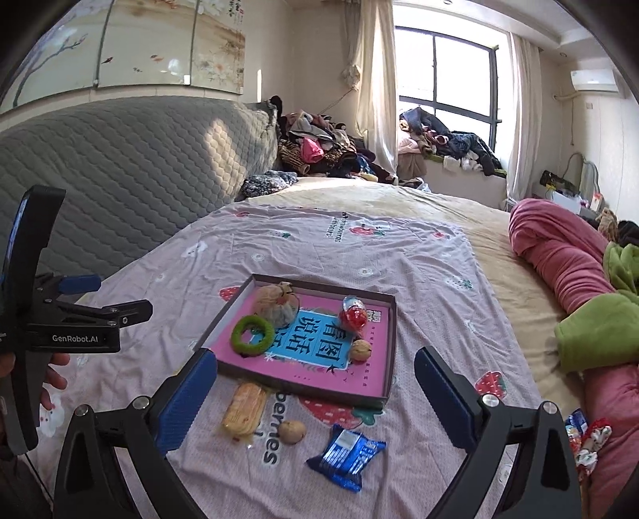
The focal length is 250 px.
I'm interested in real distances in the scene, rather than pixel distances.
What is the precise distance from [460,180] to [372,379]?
276.2cm

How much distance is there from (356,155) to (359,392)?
71.97 inches

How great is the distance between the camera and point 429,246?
0.689 metres

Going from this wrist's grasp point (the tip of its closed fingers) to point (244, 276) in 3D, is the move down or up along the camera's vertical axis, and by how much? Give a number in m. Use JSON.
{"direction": "up", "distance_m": 0.042}

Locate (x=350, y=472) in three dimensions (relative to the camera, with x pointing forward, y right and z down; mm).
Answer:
(201, 36, 207)

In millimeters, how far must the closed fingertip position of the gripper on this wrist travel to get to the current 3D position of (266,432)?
222

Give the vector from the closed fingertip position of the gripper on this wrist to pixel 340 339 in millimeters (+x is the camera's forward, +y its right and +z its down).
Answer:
(282, 39, 66)

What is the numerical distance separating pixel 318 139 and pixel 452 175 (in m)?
1.605

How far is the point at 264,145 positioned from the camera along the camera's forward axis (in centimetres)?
140.8

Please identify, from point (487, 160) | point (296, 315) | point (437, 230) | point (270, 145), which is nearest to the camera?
point (296, 315)

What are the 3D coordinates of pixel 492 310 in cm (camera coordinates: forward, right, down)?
(44.8, 39.5, 7.0)

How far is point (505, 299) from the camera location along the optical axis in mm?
492

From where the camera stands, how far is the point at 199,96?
3.362 feet

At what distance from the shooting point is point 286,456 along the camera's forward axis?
0.778 feet

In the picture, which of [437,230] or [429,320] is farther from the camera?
[437,230]

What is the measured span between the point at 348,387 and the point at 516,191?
2.931 meters

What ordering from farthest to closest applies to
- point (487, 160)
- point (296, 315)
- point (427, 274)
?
1. point (487, 160)
2. point (427, 274)
3. point (296, 315)

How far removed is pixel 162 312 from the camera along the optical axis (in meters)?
0.442

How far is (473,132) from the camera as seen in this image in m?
2.365

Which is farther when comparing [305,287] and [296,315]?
[305,287]

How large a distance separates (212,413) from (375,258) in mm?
506

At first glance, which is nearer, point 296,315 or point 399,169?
point 296,315

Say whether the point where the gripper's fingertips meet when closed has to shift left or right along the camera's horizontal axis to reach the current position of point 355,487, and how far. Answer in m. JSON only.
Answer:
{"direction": "right", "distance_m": 0.040}

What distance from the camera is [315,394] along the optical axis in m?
0.310

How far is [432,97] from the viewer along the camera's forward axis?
2.312 metres

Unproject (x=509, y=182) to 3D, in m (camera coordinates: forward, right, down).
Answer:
(1.942, 2.143, -1.081)

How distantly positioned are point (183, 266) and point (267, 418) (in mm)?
474
